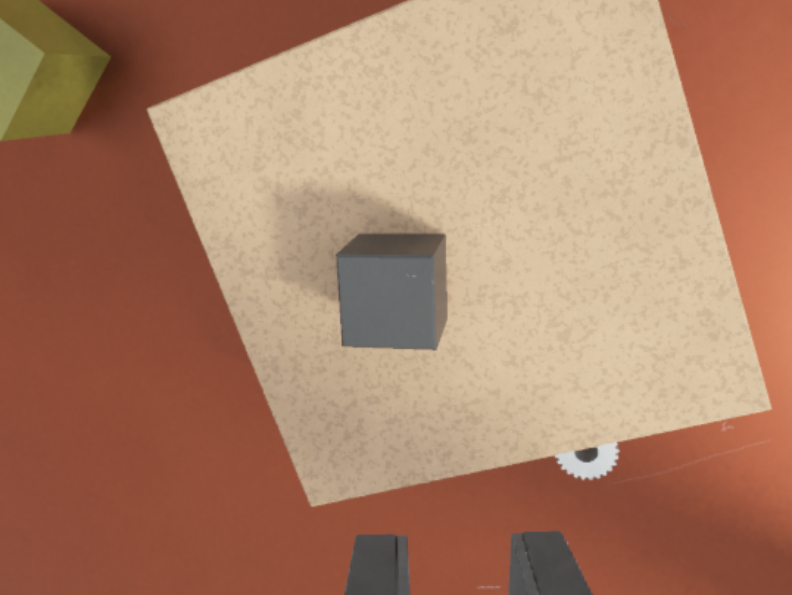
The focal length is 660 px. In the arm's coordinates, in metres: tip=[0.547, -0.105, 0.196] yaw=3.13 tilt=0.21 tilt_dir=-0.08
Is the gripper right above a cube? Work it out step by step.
Cube: pixel (393, 290)
Where the gripper would land: (496, 308)
Gap right in the picture: about -0.027 m
Gap up in the picture: about 0.014 m
Picture right, in the arm's axes = (cos(yaw), sin(yaw)) = (cos(3.13), sin(3.13)) = (-1.000, 0.012)
Picture up, in the arm's axes = (-sin(yaw), cos(yaw)) = (-0.012, -1.000)
Move = gap right * picture right + gap up * picture up = -0.027 * (-1.000, 0.012) + 0.014 * (-0.012, -1.000) = (0.027, -0.014) m
Target = tip + move = (0.547, -0.105) + (0.027, -0.014) = (0.574, -0.119) m
Length of the move = sqrt(0.027^2 + (-0.014)^2) = 0.030 m
Lined up (within 0.02 m)? 0.030 >= 0.02, so no
